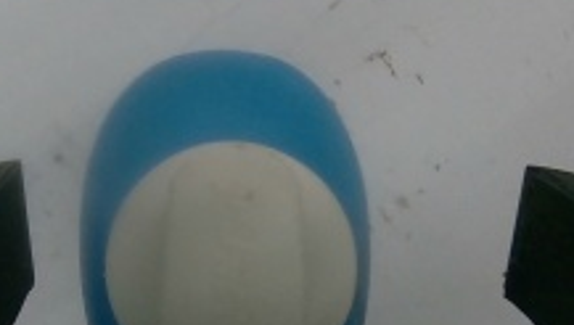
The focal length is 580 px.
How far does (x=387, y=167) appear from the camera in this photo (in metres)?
0.271

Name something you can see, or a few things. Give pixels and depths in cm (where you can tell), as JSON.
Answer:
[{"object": "white cap", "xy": [231, 284], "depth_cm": 6.5}, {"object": "bottle", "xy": [226, 112]}]

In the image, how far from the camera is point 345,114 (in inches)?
10.57

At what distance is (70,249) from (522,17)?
23.4 cm

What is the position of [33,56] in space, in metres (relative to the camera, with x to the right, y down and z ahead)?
(-0.116, -0.048, 0.249)

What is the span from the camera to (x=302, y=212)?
0.218 feet

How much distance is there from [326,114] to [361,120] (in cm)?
1.8

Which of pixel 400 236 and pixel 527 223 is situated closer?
pixel 527 223

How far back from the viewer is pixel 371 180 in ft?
0.885

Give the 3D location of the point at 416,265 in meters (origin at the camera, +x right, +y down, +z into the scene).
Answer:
(0.058, 0.047, 0.273)

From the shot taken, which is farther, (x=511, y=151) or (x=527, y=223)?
(x=511, y=151)

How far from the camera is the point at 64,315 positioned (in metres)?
0.251

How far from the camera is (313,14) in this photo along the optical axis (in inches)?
10.51

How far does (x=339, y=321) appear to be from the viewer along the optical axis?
0.075 metres

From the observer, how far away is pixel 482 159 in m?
0.277

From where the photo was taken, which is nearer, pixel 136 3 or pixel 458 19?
pixel 136 3

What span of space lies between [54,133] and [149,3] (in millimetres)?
74

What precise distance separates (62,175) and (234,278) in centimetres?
20.9
